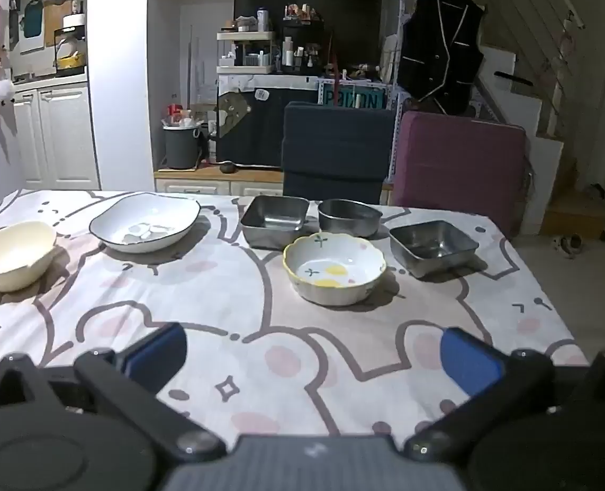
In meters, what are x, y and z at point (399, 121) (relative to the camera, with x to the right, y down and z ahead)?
(0.565, -0.720, 2.170)

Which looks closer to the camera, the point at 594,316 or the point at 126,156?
the point at 594,316

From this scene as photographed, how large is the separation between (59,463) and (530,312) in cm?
63.0

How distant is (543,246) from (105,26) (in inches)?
125.55

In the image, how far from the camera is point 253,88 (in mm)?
2225

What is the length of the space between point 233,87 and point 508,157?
5.611ft

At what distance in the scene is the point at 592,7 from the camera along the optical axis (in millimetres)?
1923

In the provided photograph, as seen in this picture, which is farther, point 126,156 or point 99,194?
point 126,156

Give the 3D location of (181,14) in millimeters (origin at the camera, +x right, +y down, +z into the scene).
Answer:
(-854, -1606, 2314)

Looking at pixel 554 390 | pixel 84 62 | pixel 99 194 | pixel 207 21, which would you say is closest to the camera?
pixel 554 390

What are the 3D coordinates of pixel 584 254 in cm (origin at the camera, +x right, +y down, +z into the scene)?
(198.0, 7.4, 225.6)

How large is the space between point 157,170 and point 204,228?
193.0 centimetres

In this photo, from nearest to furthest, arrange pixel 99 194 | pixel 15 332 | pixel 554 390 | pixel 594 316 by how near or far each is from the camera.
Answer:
pixel 554 390
pixel 15 332
pixel 99 194
pixel 594 316

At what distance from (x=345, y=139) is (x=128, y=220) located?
885mm

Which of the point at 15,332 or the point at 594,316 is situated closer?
the point at 15,332

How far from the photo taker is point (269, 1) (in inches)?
87.52

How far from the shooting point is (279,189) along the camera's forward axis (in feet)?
8.06

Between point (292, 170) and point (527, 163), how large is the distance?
1698mm

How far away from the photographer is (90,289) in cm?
54.1

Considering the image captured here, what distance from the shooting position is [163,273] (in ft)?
1.96

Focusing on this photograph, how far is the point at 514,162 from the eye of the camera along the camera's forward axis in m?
2.09

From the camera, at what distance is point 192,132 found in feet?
7.75

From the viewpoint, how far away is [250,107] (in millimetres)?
2288
